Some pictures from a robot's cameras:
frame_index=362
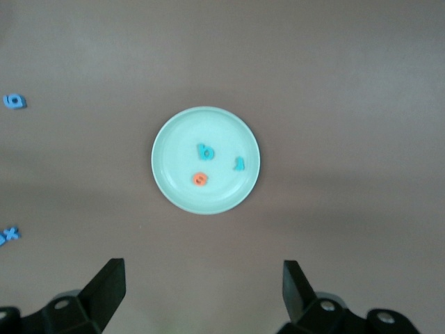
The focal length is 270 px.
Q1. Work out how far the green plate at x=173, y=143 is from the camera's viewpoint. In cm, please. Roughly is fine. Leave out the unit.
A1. 50

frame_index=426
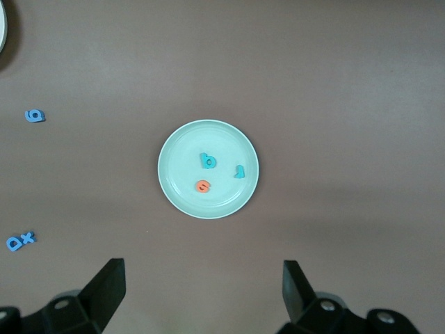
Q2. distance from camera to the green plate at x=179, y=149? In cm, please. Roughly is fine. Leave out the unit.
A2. 54

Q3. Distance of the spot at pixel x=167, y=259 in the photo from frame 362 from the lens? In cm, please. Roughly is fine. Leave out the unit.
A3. 56

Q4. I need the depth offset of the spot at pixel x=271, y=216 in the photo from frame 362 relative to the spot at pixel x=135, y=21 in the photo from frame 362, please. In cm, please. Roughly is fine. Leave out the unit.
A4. 8

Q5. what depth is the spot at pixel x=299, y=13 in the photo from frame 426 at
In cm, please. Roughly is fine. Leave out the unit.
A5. 50

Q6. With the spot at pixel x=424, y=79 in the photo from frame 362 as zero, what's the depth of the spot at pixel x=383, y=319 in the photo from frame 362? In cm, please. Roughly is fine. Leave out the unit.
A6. -39

